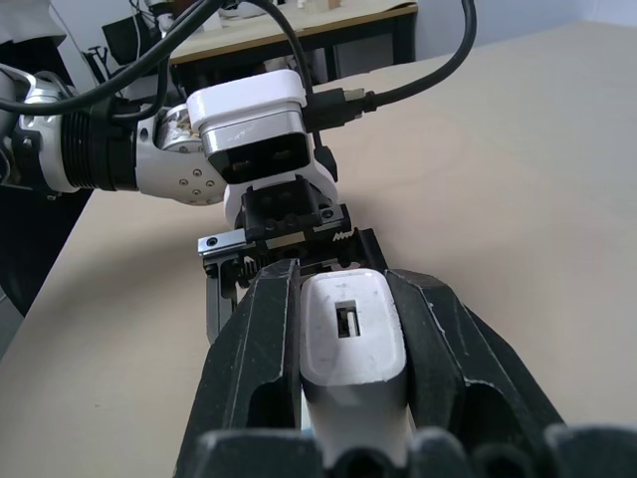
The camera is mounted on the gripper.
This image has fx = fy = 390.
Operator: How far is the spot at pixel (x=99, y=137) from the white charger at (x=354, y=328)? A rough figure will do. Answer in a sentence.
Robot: A string stretched from the spot at pixel (x=99, y=137) to the white charger at (x=354, y=328) would measure 9 inches.
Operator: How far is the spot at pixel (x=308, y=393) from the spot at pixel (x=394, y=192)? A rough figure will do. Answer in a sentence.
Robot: A string stretched from the spot at pixel (x=308, y=393) to the spot at pixel (x=394, y=192) would measure 11 inches.
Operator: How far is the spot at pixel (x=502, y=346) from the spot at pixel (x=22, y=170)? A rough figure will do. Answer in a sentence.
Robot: A string stretched from the spot at pixel (x=502, y=346) to the spot at pixel (x=22, y=170) would measure 11 inches.
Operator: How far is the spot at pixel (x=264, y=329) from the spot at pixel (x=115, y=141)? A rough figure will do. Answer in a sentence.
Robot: A string stretched from the spot at pixel (x=264, y=329) to the spot at pixel (x=115, y=141) would measure 9 inches.
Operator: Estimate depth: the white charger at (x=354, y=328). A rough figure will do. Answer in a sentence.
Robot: The range from the camera to the white charger at (x=354, y=328) is 3 inches.
